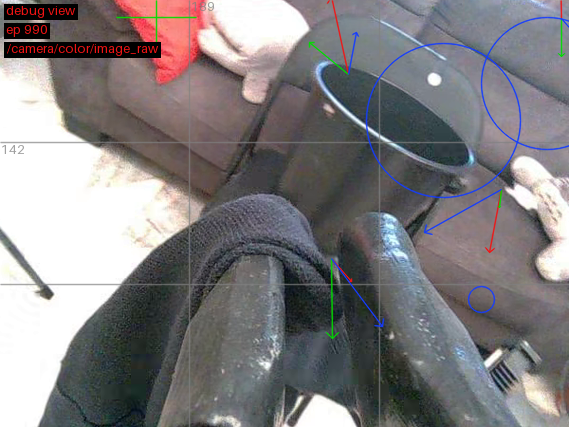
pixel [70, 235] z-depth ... 37 in
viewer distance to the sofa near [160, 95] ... 37 in
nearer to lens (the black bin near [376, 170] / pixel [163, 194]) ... the black bin near [376, 170]
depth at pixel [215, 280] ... 3 in
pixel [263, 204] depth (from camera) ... 4 in
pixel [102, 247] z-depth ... 38 in
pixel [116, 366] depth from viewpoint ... 5 in
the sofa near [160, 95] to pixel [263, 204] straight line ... 38 in
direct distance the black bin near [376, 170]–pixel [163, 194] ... 31 in
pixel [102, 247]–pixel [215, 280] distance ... 39 in
